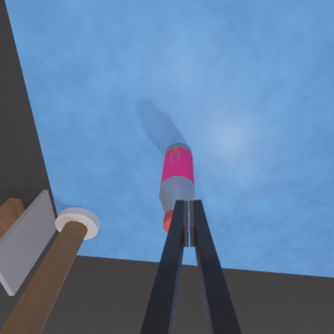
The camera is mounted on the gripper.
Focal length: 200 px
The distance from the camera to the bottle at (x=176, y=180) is 26 cm.
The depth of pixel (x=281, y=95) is 28 cm.
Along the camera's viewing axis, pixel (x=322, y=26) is 23 cm out.
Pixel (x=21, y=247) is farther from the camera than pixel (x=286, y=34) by 123 cm.
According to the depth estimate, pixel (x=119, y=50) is 27 cm from the camera.
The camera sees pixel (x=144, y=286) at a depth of 248 cm.
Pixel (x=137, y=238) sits 51 cm from the camera.
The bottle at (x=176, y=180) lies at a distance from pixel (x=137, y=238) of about 31 cm.
